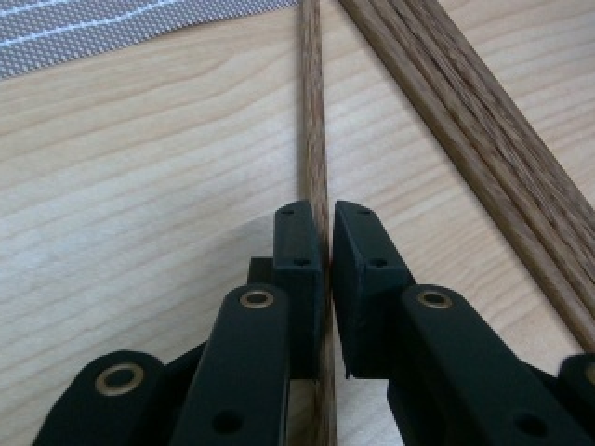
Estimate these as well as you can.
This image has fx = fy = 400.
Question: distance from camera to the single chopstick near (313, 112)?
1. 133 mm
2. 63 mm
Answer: 1

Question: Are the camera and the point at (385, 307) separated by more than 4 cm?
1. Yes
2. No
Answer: 1

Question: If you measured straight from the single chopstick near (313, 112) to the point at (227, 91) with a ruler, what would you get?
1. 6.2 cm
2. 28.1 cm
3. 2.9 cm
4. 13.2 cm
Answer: 3

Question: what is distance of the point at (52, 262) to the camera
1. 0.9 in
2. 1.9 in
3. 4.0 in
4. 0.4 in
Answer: 3

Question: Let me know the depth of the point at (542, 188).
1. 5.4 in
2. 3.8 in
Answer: 1

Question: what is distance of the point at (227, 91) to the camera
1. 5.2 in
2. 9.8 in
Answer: 1

